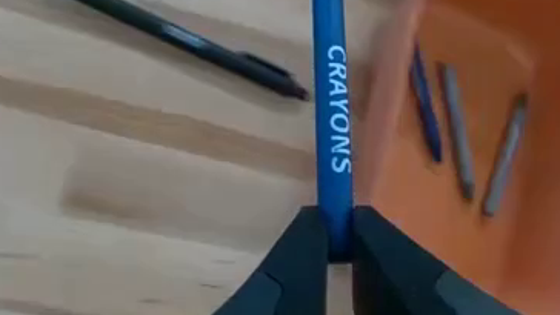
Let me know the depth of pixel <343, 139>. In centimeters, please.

10.4 centimetres

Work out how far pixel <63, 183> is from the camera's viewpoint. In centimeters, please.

23.9 centimetres

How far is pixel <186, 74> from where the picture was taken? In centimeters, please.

25.9 centimetres

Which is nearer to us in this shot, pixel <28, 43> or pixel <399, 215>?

Pixel <28, 43>

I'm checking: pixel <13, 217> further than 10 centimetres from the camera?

Yes

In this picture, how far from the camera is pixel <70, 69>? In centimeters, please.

24.1 centimetres

